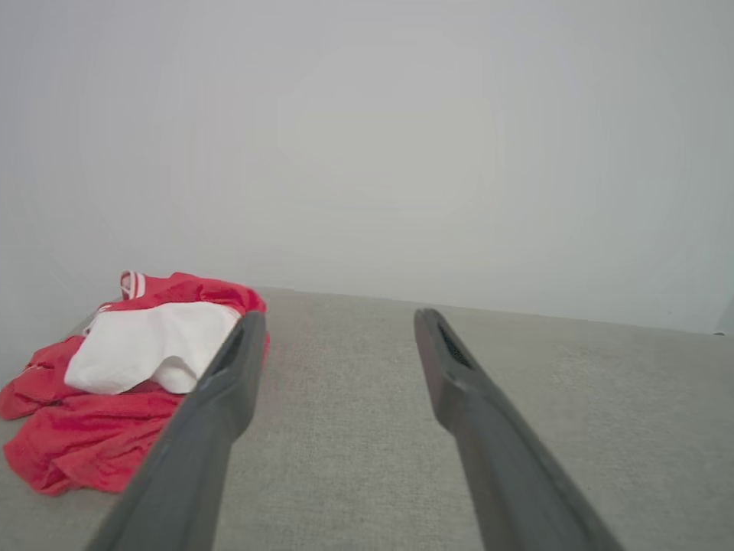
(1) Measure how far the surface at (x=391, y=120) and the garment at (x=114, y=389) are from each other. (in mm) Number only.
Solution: 469
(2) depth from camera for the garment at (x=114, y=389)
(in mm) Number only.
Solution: 244
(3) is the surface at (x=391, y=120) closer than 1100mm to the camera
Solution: Yep.
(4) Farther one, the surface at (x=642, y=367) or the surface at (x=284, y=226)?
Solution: surface at (x=284, y=226)
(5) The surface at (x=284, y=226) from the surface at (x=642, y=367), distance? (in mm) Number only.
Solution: 492
